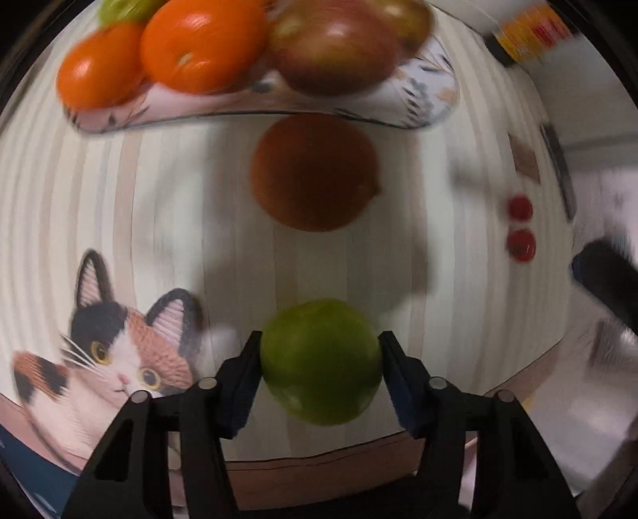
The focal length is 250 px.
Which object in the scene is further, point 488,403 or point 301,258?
point 301,258

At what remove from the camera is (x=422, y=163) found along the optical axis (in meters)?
0.140

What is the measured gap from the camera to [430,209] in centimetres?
14.4

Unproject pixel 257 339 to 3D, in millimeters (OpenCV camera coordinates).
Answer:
(-29, 31, 106)

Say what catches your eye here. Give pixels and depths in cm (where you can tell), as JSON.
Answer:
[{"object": "green round fruit", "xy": [321, 361], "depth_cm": 8.5}, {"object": "orange", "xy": [315, 172]}, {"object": "oval patterned plate", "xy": [431, 96], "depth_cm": 12.5}]

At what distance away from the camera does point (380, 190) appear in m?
0.133

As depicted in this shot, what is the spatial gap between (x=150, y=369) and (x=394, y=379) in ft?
0.421

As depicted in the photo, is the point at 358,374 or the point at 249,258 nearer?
the point at 358,374

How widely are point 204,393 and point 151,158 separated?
0.119 metres

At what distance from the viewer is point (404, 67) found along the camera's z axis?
0.122 metres

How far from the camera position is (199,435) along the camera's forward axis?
4.9cm

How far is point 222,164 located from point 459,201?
155 mm

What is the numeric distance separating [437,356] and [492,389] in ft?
0.376

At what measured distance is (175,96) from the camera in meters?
0.092

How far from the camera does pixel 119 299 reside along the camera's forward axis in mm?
100

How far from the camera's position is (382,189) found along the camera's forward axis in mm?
134

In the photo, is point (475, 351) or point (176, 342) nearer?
point (176, 342)

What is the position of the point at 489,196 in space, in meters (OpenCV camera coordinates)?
(0.138, -0.061, 0.160)
